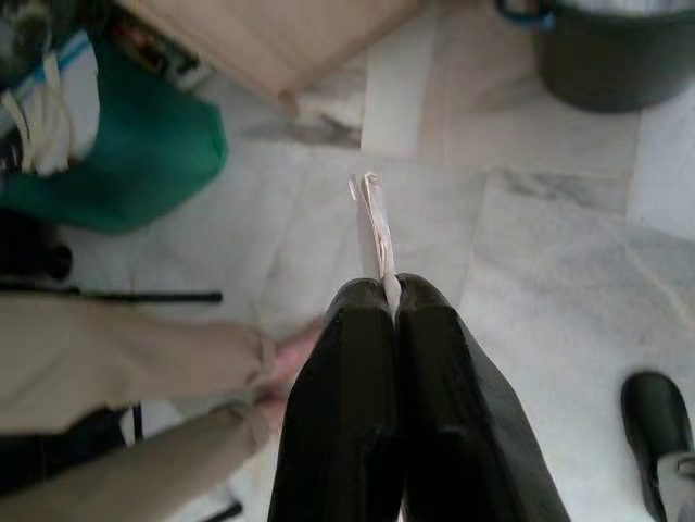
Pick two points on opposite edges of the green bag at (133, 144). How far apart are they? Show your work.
True size ≈ 36.6 cm
Endpoints: (82, 227), (170, 86)
Size in the image = √((170 - 82)² + (227 - 86)²) = 166 px
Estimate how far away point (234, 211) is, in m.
0.92
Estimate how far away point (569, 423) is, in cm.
60.9
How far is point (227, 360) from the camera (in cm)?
56.4
